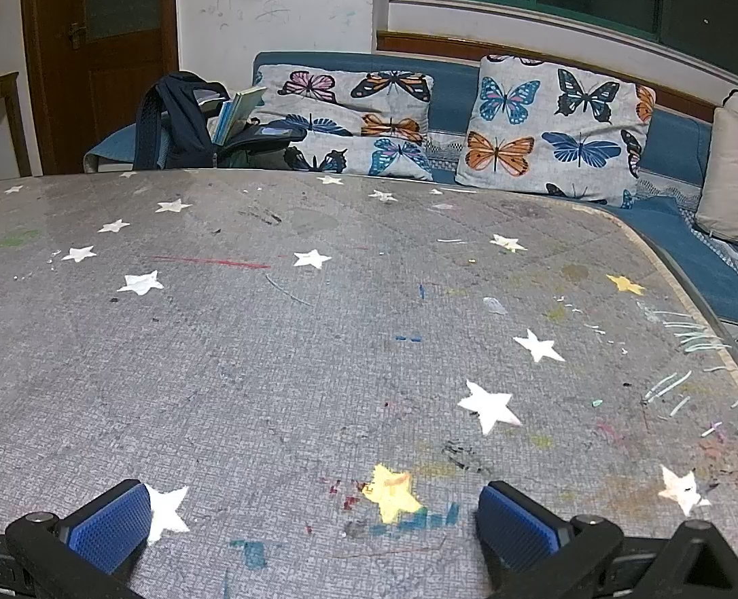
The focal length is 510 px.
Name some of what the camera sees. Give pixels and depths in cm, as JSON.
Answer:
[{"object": "dark backpack", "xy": [177, 121], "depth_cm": 108.2}, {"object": "grey star-patterned table", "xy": [314, 338], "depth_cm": 22.3}]

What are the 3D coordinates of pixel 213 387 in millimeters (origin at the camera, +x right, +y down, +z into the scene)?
(-61, 34, 190)

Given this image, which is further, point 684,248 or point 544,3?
point 544,3

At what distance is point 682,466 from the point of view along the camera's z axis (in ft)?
0.548

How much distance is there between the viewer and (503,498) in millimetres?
120

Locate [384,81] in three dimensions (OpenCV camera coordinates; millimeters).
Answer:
(63, -704, 1525)

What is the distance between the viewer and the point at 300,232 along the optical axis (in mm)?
323

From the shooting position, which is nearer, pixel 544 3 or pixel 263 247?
pixel 263 247

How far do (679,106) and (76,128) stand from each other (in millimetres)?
2850

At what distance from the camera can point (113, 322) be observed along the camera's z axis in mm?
225

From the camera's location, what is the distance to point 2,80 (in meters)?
1.751

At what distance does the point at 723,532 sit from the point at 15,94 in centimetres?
275.8

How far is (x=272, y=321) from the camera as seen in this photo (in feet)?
0.762

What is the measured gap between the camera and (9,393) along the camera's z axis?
174 millimetres

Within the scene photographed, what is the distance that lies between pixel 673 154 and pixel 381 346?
181.7cm

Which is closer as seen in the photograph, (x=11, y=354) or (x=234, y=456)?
(x=234, y=456)

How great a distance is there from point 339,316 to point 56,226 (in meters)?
0.251

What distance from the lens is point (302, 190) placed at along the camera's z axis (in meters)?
0.395
